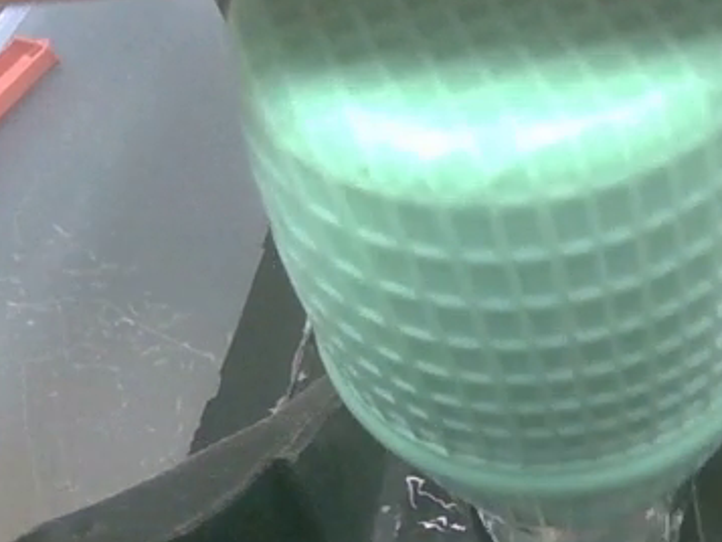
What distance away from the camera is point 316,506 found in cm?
10.5

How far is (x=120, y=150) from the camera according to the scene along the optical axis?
0.81 meters

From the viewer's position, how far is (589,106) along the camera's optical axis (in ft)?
0.20

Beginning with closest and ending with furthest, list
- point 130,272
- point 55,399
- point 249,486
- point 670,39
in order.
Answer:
point 670,39 → point 249,486 → point 55,399 → point 130,272

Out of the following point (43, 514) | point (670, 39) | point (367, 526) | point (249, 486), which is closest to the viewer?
point (670, 39)

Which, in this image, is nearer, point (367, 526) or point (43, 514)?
point (367, 526)

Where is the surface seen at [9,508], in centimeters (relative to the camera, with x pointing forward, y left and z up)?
(61.7, 21.8, -15.1)

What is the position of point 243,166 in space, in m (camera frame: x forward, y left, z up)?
(0.739, 0.090, 0.084)

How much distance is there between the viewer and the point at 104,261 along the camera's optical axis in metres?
0.73

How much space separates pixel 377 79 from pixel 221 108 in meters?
0.75

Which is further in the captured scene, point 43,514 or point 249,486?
point 43,514

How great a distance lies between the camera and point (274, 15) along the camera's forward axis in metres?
0.07

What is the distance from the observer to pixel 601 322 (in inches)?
2.70

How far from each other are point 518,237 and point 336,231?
0.01 meters

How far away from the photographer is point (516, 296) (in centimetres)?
6.7

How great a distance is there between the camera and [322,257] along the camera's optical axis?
0.07 meters

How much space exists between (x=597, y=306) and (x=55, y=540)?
0.155 feet

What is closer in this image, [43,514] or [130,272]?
[43,514]

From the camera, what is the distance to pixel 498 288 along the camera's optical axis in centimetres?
6.7

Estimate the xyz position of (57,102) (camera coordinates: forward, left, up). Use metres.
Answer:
(0.882, 0.272, 0.157)

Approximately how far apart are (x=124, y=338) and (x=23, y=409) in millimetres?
79
